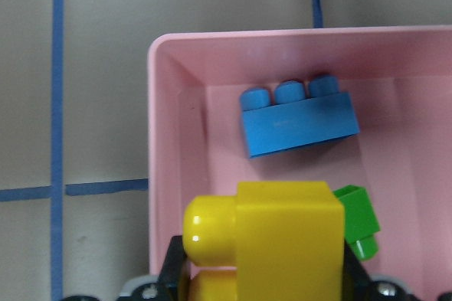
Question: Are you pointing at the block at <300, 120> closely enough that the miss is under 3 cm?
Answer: no

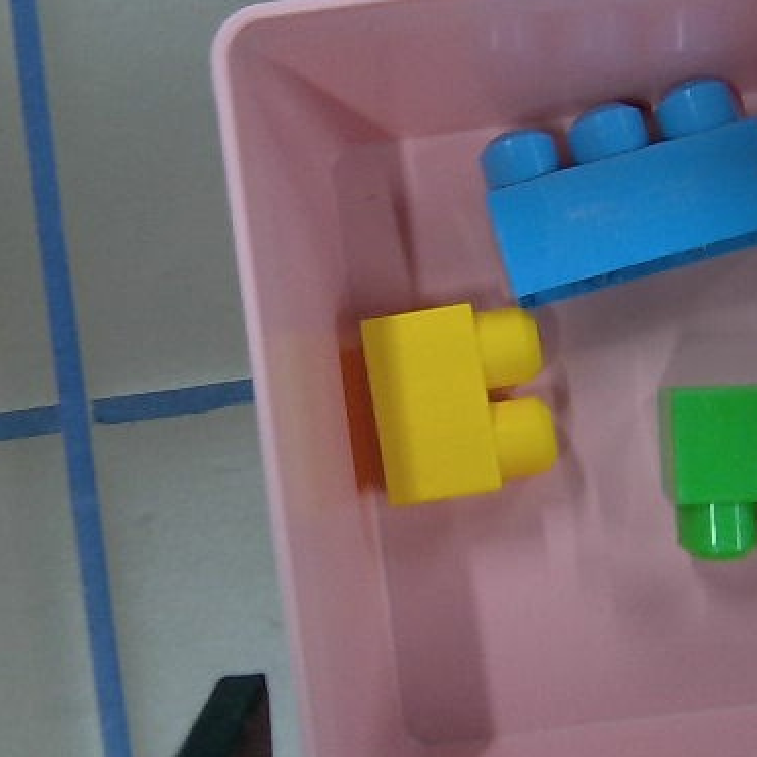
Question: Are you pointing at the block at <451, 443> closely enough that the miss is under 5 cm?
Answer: yes

